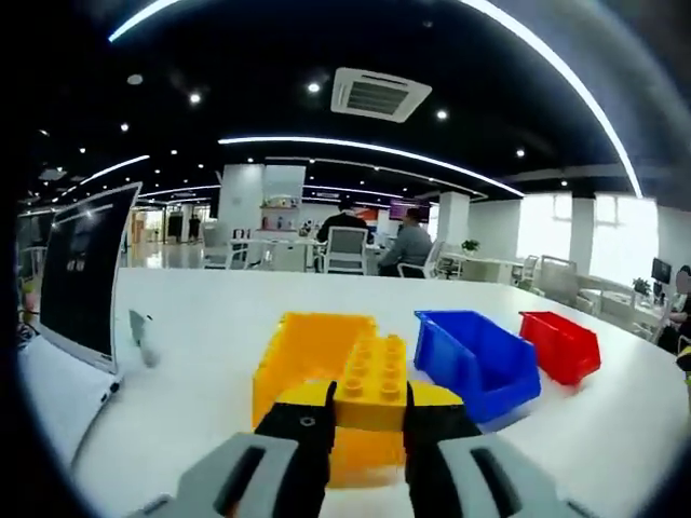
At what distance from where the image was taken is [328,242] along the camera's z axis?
247.6cm

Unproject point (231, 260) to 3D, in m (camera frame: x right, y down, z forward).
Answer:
(-1.457, -0.202, 2.253)

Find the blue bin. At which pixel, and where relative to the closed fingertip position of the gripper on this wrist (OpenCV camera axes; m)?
[475,363], offset (0.114, 0.032, 0.069)

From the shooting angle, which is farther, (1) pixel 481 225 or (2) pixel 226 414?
(1) pixel 481 225

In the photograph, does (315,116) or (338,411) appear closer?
(338,411)

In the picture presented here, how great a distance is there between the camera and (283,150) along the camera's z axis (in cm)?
393.2

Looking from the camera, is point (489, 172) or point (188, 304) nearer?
point (188, 304)

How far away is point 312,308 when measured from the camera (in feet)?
1.741

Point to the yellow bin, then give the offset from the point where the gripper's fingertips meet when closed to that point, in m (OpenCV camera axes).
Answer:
[306,351], offset (-0.066, 0.039, 0.141)

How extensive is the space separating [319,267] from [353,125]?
2.270 meters

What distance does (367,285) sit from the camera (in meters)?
0.809

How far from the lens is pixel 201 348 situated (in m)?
0.278

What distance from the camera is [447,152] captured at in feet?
11.557

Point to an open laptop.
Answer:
[82, 280]

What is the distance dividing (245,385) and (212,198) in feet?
17.549

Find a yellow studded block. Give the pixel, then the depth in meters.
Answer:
[373, 380], 0.100 meters

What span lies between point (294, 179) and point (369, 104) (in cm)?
208.3

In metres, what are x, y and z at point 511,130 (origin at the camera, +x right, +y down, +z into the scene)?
(2.120, -2.111, 2.189)

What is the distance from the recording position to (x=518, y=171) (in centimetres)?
340.4

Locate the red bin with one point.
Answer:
[560, 345]

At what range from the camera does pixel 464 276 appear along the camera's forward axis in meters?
4.207

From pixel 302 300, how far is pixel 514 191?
5.357 meters
